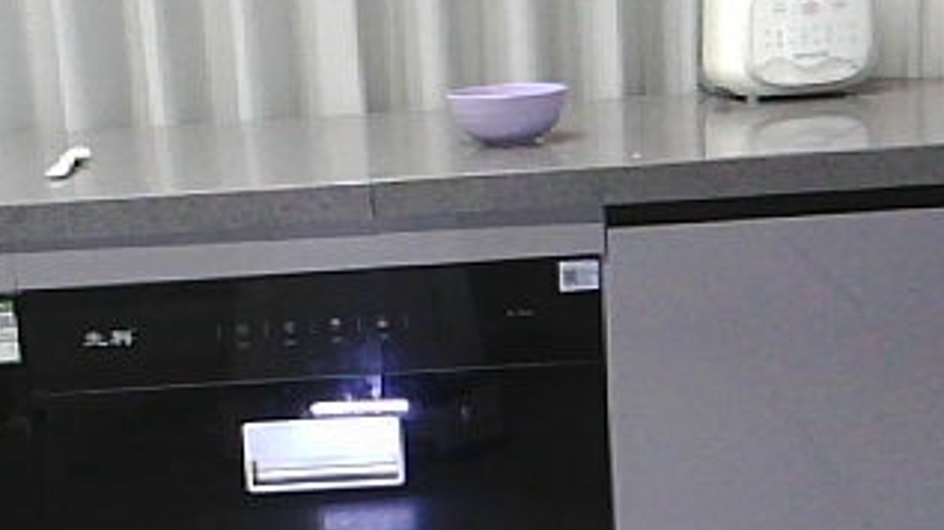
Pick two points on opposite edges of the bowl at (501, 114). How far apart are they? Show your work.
Actual size ≈ 11.1 cm
Endpoints: (454, 114), (558, 114)
Size in the image = 558 - 454 = 104 px
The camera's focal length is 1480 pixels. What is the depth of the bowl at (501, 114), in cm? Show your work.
Distance = focal length × actual size / size in the image = 1480 × 11.1 / 104 = 158.0 cm
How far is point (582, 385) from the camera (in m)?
1.47
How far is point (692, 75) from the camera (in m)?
2.02
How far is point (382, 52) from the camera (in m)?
2.03
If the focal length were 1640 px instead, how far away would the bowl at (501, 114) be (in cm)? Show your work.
Distance = focal length × actual size / size in the image = 1640 × 11.1 / 104 = 175.0 cm
